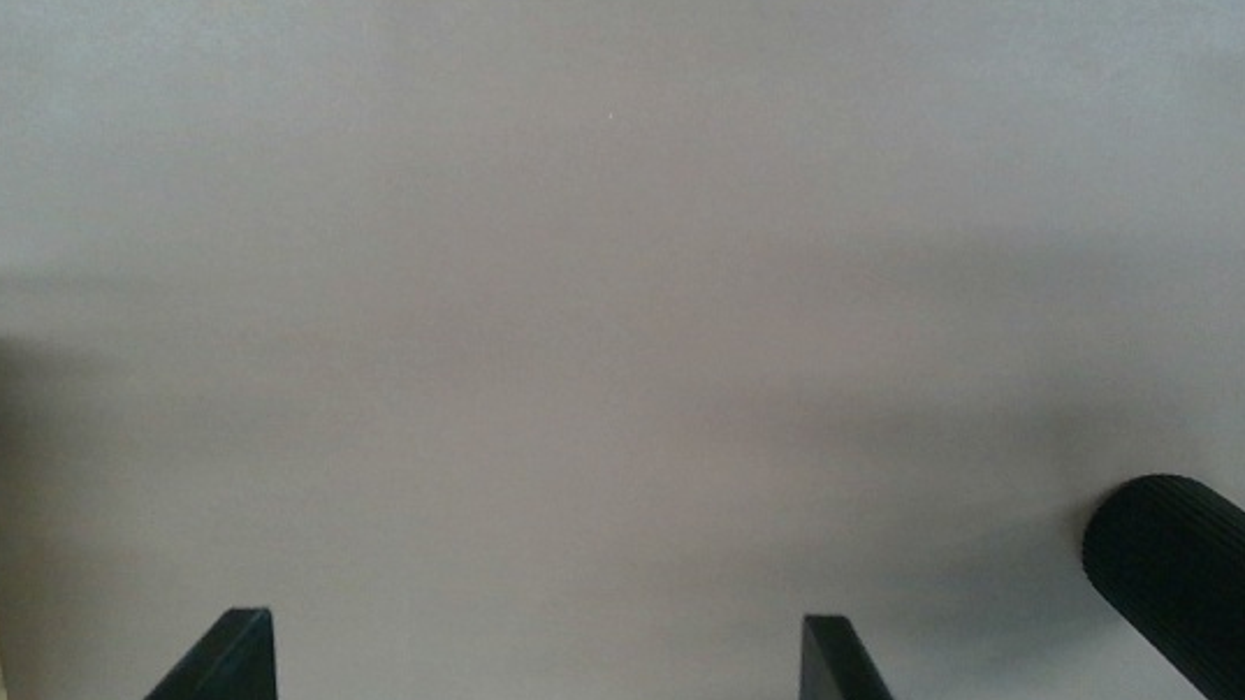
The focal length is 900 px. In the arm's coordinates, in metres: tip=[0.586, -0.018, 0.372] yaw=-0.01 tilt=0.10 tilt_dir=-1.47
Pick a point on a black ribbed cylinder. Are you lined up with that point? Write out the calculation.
Black ribbed cylinder: pixel (1241, 610)
Where the gripper would land: (574, 275)
Error right in the picture ≈ 0.336 m
Error up in the picture ≈ -0.155 m
Picture right, in the arm's axes = (cos(yaw), sin(yaw)) = (cos(-0.01), sin(-0.01)) = (1.000, -0.010)
Picture up, in the arm's axes = (-sin(yaw), cos(yaw)) = (0.010, 1.000)
Move = error right × picture right + error up × picture up = 0.336 × (1.000, -0.010) + (-0.155) × (0.010, 1.000) = (0.334, -0.158) m
Target = tip + move = (0.586, -0.018) + (0.334, -0.158) = (0.920, -0.176) m
Distance to move = √(0.334² + (-0.158)²) = 0.369 m
Lined up (within 0.02 m)? 0.369 ≥ 0.02, so no
